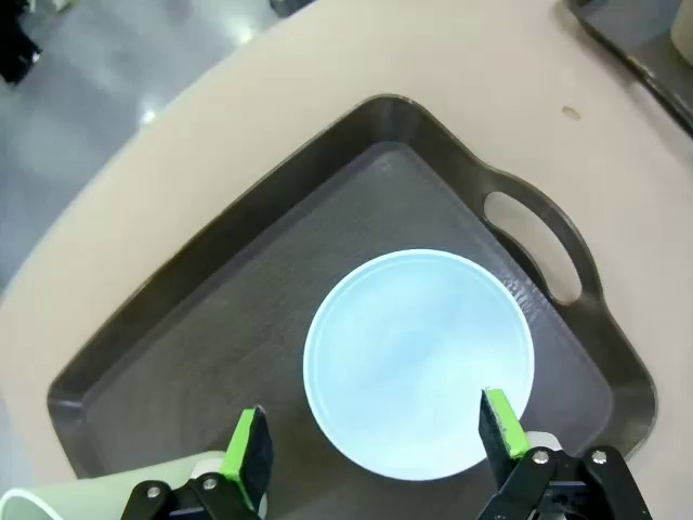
### Give the depth of the point at (x=416, y=111) relative to the camera. Reply in plain English.
It's roughly 24.2 centimeters from the lens.

### Which of the point at (x=534, y=473) and the point at (x=142, y=465) is at the front, depth-wise? Reply in plain English.
The point at (x=534, y=473) is nearer the lens.

### Tell me the distance from the camera to the point at (x=615, y=302). Reply in plain English.
Estimated at 21.9 centimeters.

